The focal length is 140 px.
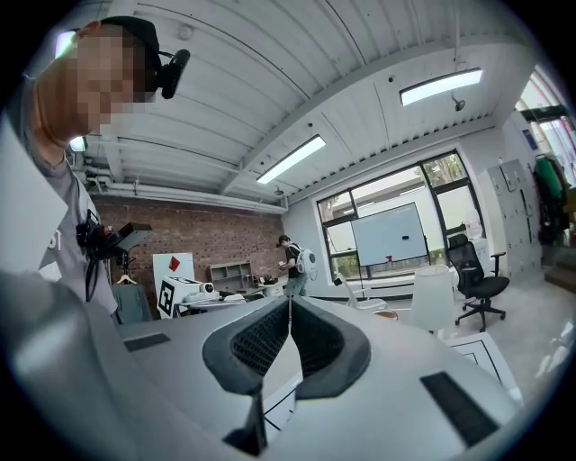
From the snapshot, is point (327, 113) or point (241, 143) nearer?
point (327, 113)

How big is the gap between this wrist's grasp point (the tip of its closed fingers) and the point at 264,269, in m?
3.257

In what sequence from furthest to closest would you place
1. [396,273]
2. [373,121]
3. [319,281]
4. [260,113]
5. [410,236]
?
[319,281] → [396,273] → [410,236] → [373,121] → [260,113]

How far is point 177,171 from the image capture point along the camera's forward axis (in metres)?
1.845

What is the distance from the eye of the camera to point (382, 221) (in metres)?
2.080

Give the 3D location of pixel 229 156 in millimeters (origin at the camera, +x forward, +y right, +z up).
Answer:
(1885, -933, 1124)

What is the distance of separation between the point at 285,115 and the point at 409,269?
11.377 ft

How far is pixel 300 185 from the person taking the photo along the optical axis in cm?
328.2

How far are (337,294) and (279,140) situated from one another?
326.5 cm

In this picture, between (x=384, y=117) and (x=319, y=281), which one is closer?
(x=384, y=117)

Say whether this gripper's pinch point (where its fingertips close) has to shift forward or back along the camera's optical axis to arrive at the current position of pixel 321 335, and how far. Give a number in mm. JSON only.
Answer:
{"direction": "back", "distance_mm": 29}

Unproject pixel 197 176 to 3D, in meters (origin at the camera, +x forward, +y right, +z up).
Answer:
(2.122, -1.682, 0.953)

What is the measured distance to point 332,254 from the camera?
333.7cm

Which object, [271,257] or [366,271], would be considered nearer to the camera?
[366,271]

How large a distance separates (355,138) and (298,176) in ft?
4.504

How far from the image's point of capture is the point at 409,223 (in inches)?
70.56

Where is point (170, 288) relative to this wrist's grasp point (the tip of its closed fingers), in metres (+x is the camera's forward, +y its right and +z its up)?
(0.074, -0.200, -0.052)

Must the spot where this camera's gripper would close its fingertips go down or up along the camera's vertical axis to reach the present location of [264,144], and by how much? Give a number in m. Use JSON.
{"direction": "up", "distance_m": 1.181}

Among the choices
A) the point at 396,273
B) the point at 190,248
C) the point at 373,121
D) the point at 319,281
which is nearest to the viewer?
the point at 373,121

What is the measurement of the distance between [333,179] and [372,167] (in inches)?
34.38

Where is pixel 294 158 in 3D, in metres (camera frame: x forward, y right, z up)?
(1.685, 0.065, 0.929)

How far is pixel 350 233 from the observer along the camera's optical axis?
3.101 meters

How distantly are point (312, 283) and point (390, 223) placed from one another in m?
2.302

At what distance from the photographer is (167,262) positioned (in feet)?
4.447

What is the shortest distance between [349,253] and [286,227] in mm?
1867

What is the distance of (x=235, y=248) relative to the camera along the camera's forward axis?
9.028 feet

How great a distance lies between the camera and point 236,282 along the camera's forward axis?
254.4 cm
